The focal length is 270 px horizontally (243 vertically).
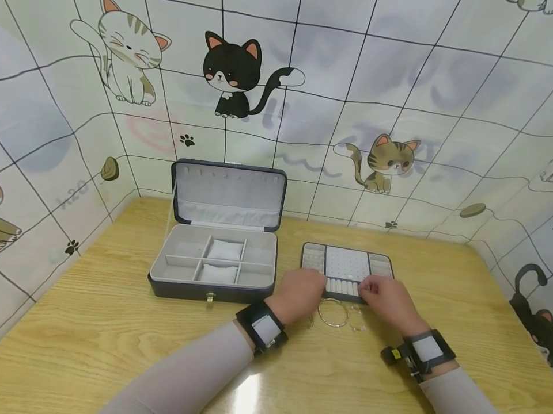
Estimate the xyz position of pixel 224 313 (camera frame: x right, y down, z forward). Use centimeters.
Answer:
(-10.2, 23.2, 54.1)

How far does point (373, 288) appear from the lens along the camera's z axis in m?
0.576

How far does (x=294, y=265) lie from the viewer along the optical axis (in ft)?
2.098

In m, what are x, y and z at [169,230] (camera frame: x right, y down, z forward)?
(-0.228, 0.056, 0.598)

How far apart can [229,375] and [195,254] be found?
0.982 feet

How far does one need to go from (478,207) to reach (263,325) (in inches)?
24.82

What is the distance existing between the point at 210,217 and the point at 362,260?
37.9 cm

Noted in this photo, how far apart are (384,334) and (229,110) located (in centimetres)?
59.4

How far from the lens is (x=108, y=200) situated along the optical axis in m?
0.665

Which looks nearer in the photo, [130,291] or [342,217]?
[130,291]

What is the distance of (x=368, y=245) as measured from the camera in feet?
2.352

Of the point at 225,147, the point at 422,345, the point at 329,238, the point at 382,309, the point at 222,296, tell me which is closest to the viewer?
the point at 422,345

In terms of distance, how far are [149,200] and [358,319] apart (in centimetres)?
62.2

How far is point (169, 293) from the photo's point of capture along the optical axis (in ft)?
1.772

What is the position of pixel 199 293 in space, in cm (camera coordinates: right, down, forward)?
(-14.8, 18.6, 53.7)

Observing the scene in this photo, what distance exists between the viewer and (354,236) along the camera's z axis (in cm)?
73.9

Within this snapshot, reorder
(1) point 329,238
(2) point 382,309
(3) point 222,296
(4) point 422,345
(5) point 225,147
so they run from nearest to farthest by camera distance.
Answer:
(4) point 422,345, (2) point 382,309, (3) point 222,296, (5) point 225,147, (1) point 329,238

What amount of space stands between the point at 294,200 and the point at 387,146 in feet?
0.902

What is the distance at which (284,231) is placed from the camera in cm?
74.7

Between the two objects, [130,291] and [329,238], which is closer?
[130,291]

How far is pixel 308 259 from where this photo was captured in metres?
0.635

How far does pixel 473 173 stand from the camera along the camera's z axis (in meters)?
0.596

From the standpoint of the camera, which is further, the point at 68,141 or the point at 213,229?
the point at 213,229
